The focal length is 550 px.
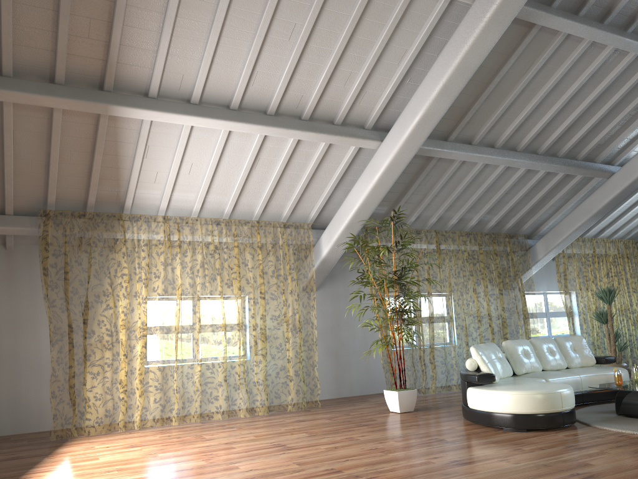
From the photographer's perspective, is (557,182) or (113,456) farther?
(557,182)

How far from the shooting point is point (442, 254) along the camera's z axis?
13.6m

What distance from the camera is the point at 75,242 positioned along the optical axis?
47.0 feet

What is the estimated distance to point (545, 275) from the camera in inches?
442

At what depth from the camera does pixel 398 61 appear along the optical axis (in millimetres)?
6074

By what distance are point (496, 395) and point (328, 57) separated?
3.79 m

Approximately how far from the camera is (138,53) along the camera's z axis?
520 centimetres

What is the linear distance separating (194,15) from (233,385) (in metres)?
9.32

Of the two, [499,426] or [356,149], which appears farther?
[356,149]

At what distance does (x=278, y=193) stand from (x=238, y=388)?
6471 millimetres

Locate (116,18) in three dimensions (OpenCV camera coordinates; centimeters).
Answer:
(-176, -192, 480)

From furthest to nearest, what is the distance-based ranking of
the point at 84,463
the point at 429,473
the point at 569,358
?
the point at 569,358, the point at 84,463, the point at 429,473

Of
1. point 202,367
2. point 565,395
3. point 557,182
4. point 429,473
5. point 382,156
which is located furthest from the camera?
point 202,367

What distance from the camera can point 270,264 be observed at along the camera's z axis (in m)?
13.2

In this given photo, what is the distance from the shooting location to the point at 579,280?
19139 millimetres

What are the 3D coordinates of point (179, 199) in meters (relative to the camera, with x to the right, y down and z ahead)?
(-1.77, -0.51, 7.02)

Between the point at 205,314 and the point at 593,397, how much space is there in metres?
8.99

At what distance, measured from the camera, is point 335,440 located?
5200 mm

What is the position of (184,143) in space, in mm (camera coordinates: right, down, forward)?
(-1507, -1076, 6173)

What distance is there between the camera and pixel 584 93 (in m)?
7.33

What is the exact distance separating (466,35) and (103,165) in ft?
13.6

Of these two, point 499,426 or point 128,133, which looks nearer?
point 499,426

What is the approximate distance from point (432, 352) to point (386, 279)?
9.90m
